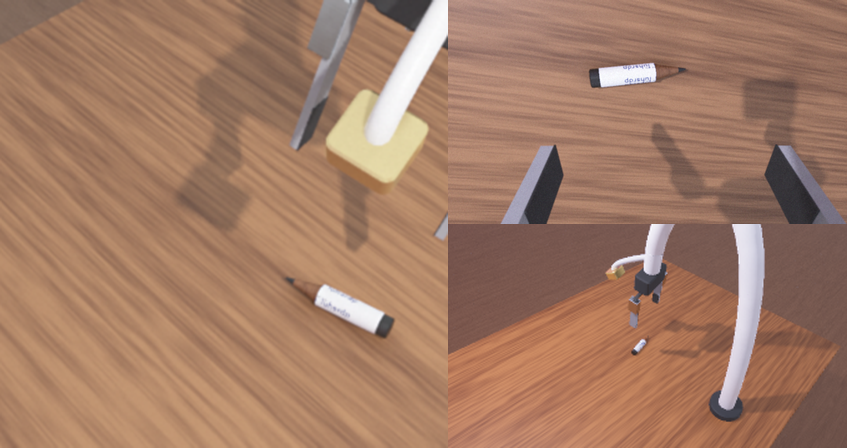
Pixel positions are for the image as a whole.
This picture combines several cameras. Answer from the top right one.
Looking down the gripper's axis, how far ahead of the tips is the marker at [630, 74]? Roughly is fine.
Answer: 13 cm
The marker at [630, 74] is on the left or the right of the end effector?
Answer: left
